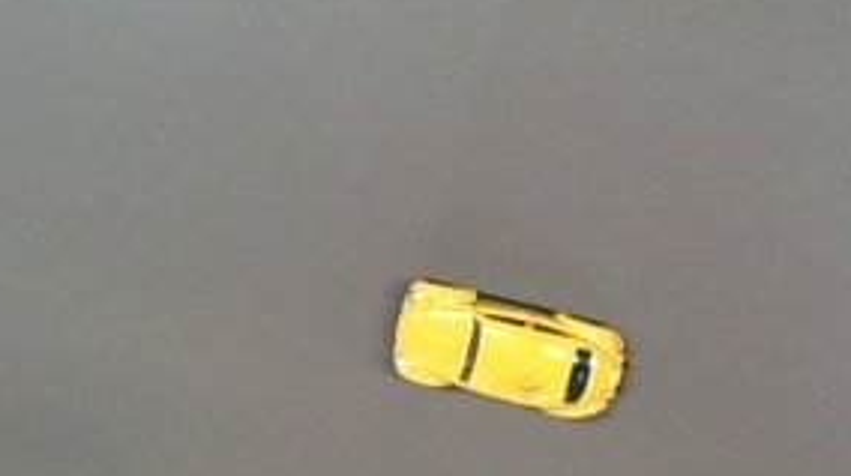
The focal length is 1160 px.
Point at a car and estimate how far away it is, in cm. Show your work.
Location: (513, 351)
Edges: (393, 325), (624, 378)
Span in the image = √((624 − 393)² + (378 − 325)²) = 237 px
True span ≈ 10.8 cm
Distance from the camera = focal length × true span / span in the image = 1160 × 10.8 / 237 = 52.9 cm
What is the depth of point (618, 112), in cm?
52.8
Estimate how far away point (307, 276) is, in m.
0.550
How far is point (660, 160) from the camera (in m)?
0.532
